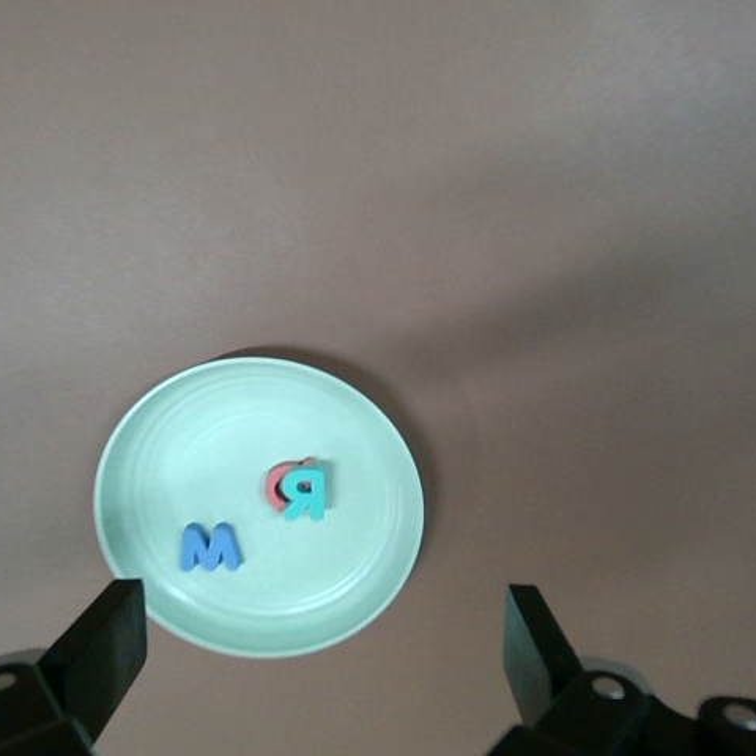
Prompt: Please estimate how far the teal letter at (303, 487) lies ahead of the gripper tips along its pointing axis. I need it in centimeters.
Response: 21.2 centimeters

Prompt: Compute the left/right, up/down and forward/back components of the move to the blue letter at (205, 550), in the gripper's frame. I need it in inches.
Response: left: 3.7 inches, down: 2.5 inches, forward: 8.8 inches

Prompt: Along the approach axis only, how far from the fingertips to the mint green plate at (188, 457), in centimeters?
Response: 21.8 centimeters

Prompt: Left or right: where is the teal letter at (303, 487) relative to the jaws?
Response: left

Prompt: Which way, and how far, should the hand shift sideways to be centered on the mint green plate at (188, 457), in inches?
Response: left: 4.0 inches

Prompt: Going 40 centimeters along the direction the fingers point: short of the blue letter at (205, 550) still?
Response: no

